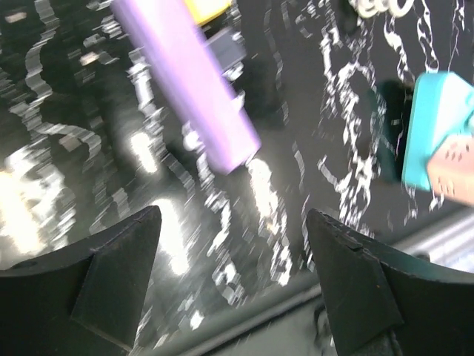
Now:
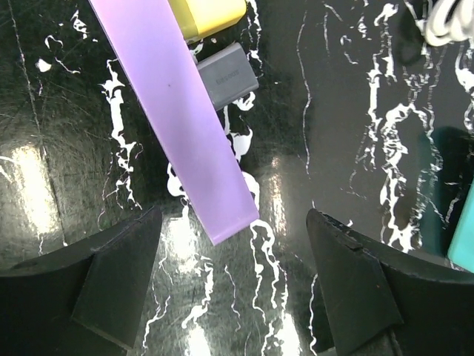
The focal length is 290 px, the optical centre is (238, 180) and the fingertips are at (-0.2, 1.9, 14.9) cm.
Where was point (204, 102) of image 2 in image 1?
[214, 68]
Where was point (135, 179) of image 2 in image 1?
[166, 135]
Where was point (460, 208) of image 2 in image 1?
[404, 142]
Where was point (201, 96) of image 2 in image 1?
[212, 64]
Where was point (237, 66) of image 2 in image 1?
[227, 45]
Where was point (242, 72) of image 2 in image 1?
[231, 49]
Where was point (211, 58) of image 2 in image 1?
[209, 39]
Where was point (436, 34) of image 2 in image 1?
[365, 8]
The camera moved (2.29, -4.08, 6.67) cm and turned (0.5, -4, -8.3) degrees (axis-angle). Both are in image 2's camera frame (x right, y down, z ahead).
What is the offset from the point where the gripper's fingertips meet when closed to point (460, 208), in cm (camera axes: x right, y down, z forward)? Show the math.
Match in image 1: (404, 142)
Lens distortion: small
Without the rotation = (404, 142) rotated by (-0.5, 4, 8.3) degrees = (436, 170)
Parallax in y = 170 - 208 = -38 px
Pixels from centre = 170 - 180 = -10 px
Depth = (focal length · move down - pixels from centre · move ahead) / parallax = (290 · (-4.08) - (-10) · 6.67) / (-38) = (-1183.2 - (-66.7)) / (-38) = -1116.5 / (-38) = 29.4 cm
Right of the camera ≈ 22.9 cm
Down from the camera ≈ 2.9 cm
Offset = (right, down, depth) - fingertips = (22.9, 2.9, 29.4) - (-0.2, 1.9, 14.9) = (23.1, 1.0, 14.5) cm
Would the fingertips close on that exact spot? no
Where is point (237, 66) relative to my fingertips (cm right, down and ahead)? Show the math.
Match in image 1: (227, 45)
Lens distortion: small
Without the rotation = (227, 45) rotated by (-0.5, 4, 8.3) degrees = (267, 49)
Parallax in x = 267 - 237 = 30 px
Pixels from centre = 267 - 238 = 29 px
Depth = (focal length · move right - pixels from centre · move ahead) / parallax = (290 · 2.29 - 29 · 6.67) / 30 = (664.1 - 193.43) / 30 = 470.67 / 30 = 15.7 cm
Right of the camera = (x - centre x) · depth / focal length = (237 - 238) · 15.7 / 290 = -0.1 cm
Down from the camera = (y - centre y) · depth / focal length = (66 - 180) · 15.7 / 290 = -6.2 cm
Offset = (right, down, depth) - fingertips = (-0.1, -6.2, 15.7) - (-0.2, 1.9, 14.9) = (0.1, -8.1, 0.8) cm
Would the fingertips close on that exact spot? no
